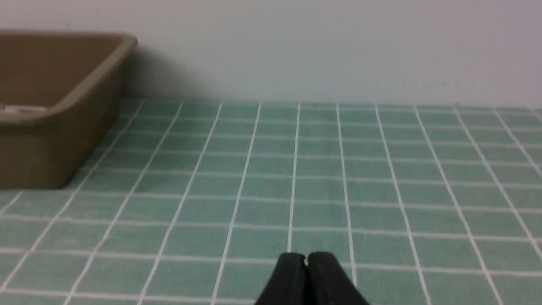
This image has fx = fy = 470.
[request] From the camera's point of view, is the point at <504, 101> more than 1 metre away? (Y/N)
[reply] N
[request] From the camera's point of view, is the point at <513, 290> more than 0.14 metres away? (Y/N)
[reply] Y
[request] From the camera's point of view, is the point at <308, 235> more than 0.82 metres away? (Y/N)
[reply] N
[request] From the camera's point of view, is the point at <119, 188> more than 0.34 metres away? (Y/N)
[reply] Y
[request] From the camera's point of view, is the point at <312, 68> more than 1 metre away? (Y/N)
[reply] N
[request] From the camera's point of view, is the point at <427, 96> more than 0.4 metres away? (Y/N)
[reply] Y
